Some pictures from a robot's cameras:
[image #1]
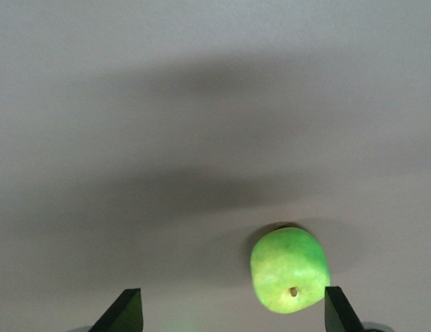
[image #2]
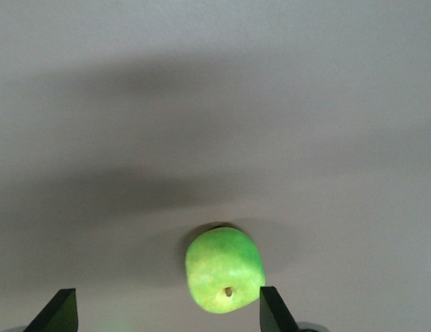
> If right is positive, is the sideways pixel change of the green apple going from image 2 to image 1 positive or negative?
Positive
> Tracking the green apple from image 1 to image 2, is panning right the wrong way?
Yes
